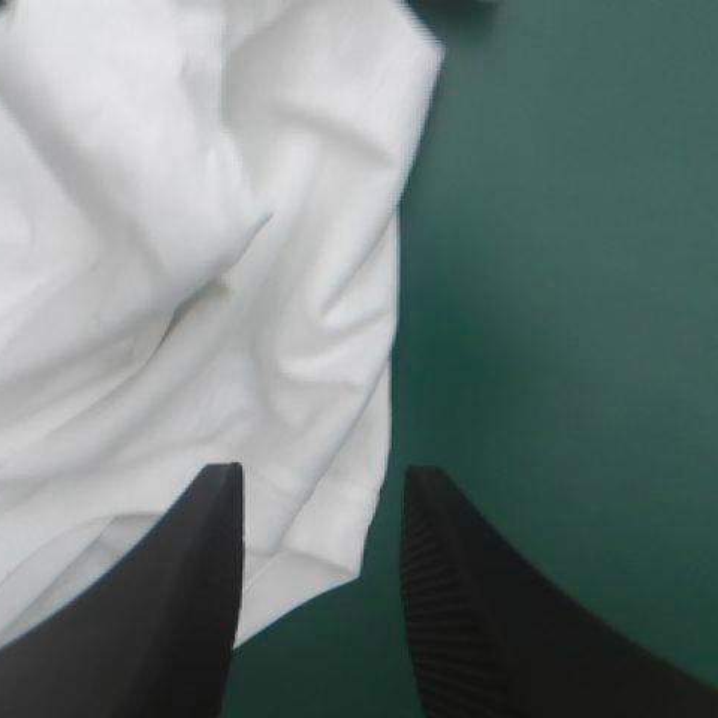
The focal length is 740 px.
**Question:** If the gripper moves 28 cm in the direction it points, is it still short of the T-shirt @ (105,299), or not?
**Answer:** no

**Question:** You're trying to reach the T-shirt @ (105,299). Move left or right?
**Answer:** left

